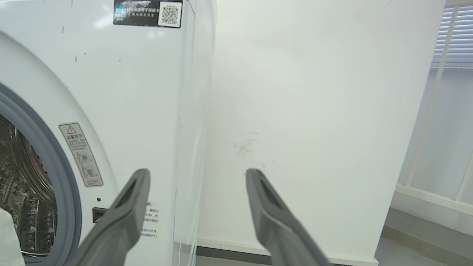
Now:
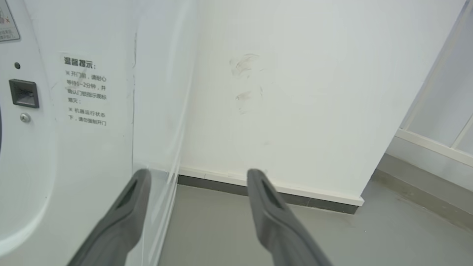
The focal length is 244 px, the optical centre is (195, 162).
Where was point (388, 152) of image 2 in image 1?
[395, 207]
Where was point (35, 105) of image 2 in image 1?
hidden
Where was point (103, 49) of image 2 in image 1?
[158, 195]
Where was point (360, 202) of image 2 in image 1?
[375, 264]
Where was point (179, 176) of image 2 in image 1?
[198, 247]
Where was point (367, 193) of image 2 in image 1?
[381, 253]
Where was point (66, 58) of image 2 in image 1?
hidden
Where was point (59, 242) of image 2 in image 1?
out of view
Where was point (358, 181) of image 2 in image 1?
[368, 241]
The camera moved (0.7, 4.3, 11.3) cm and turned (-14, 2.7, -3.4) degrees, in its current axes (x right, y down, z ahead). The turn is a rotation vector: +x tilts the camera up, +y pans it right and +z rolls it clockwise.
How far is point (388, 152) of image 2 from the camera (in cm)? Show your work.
Match in image 1: (395, 207)
Lens distortion: too large to triangulate
Depth ~ 135.9 cm
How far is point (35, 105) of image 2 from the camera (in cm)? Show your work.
Match in image 1: hidden, so can't triangulate
Depth ~ 21.0 cm
